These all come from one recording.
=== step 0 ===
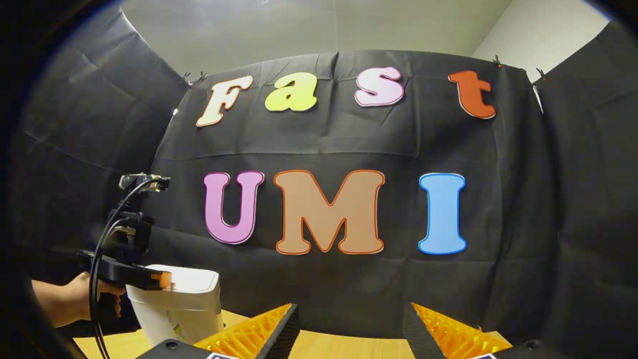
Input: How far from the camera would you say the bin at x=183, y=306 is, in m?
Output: 0.282
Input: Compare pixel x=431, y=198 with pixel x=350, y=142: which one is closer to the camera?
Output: pixel x=431, y=198
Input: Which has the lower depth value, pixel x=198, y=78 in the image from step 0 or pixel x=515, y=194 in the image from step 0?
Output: pixel x=515, y=194 in the image from step 0
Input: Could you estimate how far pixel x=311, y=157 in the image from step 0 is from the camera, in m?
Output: 0.708
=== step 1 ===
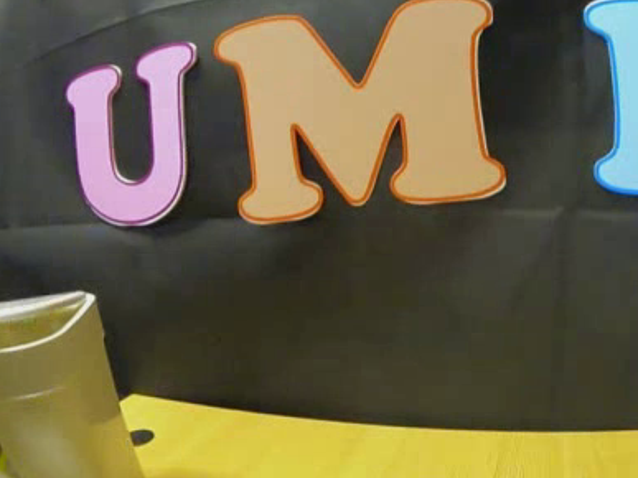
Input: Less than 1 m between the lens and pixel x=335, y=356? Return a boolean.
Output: True
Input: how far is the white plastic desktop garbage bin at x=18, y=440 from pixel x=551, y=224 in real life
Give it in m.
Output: 0.553
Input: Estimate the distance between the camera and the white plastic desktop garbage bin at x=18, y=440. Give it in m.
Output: 0.331
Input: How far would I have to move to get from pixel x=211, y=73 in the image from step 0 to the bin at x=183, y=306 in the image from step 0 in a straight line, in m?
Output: 1.305
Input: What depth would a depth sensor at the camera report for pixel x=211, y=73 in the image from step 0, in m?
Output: 1.120
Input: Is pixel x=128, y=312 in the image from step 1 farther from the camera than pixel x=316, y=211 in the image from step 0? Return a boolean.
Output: True
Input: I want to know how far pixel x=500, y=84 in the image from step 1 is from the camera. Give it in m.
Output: 0.542
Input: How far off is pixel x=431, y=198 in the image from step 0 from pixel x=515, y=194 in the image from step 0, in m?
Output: 0.287
